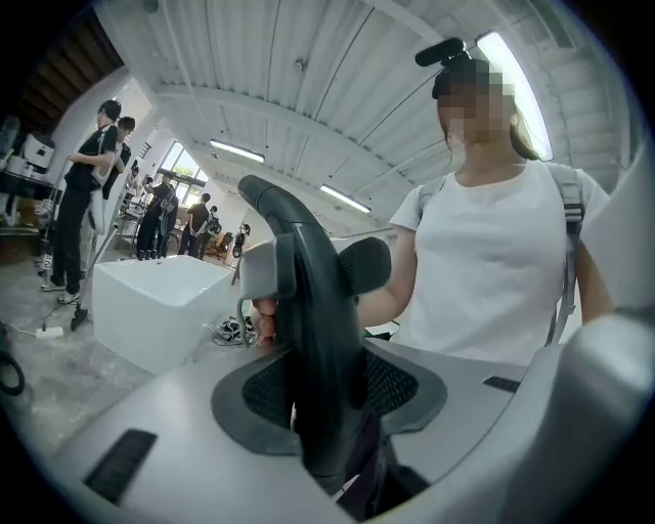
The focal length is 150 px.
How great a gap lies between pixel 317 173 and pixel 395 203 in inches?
69.67

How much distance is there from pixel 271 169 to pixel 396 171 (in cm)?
279.9

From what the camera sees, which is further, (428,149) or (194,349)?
(428,149)

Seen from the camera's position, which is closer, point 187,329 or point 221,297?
point 187,329

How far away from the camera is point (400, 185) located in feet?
7.460

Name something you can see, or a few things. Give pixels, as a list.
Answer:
- curved handle (307, 326)

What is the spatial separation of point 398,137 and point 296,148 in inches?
68.94

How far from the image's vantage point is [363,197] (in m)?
3.303

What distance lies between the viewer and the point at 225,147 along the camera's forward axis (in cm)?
215.9

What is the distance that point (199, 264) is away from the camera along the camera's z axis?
161.1cm

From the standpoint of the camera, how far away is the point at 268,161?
2.980 metres

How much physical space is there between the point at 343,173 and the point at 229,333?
121.88 inches

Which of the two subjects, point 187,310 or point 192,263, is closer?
point 187,310

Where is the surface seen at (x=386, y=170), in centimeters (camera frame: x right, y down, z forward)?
(93.8, -146.2, 210.4)

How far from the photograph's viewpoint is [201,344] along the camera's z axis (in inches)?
43.16

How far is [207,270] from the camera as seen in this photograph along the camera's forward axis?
1.526 metres

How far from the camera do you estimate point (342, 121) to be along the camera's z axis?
5.127ft

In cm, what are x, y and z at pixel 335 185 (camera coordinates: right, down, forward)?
(20.6, -176.7, 325.9)
